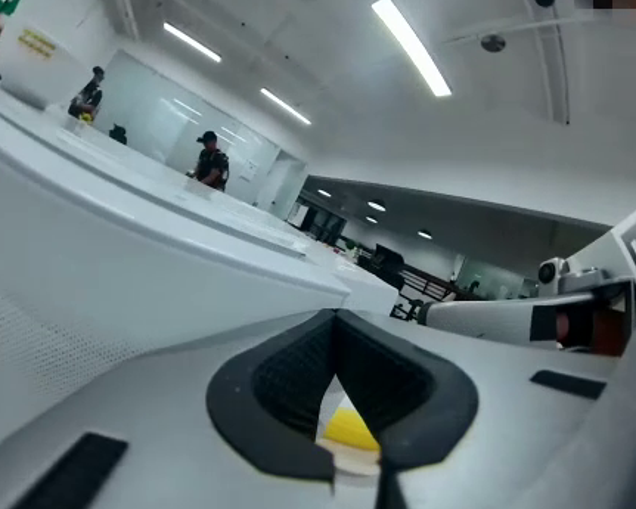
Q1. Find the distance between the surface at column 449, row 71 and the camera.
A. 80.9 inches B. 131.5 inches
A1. A.

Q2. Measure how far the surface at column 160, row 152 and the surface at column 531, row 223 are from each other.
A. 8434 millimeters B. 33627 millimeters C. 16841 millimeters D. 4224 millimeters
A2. A.

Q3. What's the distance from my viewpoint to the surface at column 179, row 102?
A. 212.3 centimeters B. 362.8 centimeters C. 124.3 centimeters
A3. B.

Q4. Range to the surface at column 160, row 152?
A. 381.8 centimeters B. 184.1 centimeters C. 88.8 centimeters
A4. A.

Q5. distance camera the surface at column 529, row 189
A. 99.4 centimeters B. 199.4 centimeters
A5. B.

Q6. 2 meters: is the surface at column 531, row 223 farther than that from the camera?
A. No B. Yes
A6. B.

